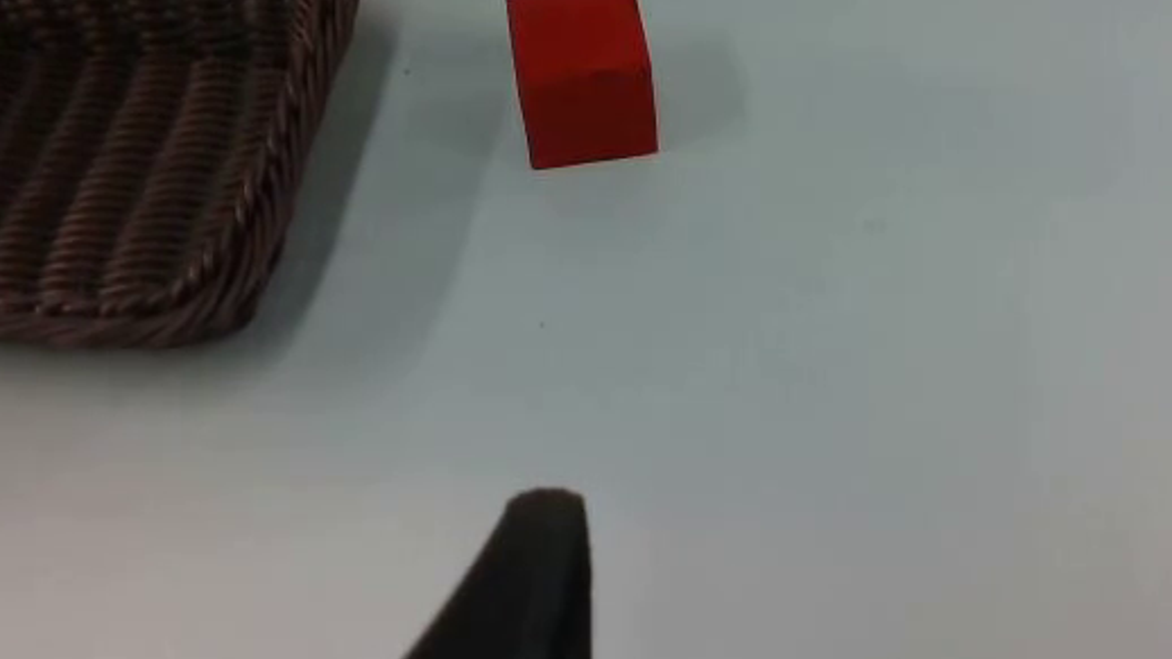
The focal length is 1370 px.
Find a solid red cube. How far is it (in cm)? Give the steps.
Position in the image: (580, 69)
Opposite edges: (514, 80), (651, 62)
Size in pixels = √((651 − 514)² + (80 − 62)²) = 138 px
Real size ≈ 4.8 cm
Distance = focal length × real size ÷ size in pixels = 1370 × 4.8 ÷ 138 = 47.7 cm
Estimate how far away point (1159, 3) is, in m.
0.555
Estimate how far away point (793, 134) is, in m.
0.521
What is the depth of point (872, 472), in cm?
42.7
